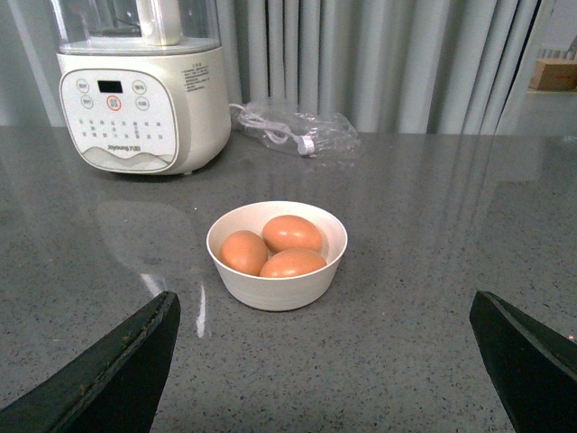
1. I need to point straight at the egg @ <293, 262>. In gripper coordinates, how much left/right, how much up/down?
Left: 0.5cm, then down: 9.5cm.
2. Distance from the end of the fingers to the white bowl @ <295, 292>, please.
17.2cm.
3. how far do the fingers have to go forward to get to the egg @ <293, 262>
14.7cm.
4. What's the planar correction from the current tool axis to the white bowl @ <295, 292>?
Left: 0.4cm, then down: 11.1cm.
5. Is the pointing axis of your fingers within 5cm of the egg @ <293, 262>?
No.
